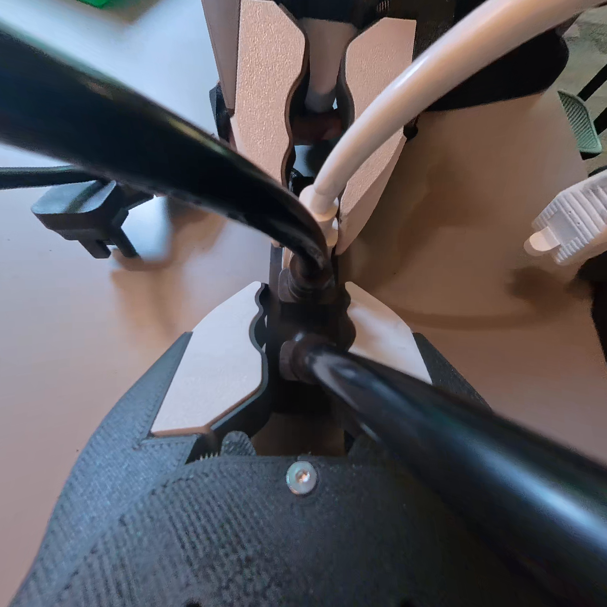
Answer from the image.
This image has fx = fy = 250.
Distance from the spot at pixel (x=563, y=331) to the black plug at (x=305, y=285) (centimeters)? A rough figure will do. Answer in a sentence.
Going straight from the black plug at (x=305, y=285) to the spot at pixel (x=563, y=331) covers 18 centimeters.

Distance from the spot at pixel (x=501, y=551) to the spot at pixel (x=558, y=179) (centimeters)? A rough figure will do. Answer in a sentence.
Going straight from the spot at pixel (x=558, y=179) to the spot at pixel (x=501, y=551) covers 27 centimeters.

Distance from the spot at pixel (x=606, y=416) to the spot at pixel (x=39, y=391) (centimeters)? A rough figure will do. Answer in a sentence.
Going straight from the spot at pixel (x=39, y=391) to the spot at pixel (x=606, y=416) covers 32 centimeters.

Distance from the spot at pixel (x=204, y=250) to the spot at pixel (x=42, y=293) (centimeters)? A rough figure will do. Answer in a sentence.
Going straight from the spot at pixel (x=42, y=293) to the spot at pixel (x=204, y=250) covers 10 centimeters.

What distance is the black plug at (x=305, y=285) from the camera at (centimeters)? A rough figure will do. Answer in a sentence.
From where the picture was taken, the black plug at (x=305, y=285) is about 10 centimeters away.

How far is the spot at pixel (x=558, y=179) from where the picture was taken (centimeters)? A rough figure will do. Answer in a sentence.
From the viewpoint of this photo, the spot at pixel (x=558, y=179) is 20 centimeters away.

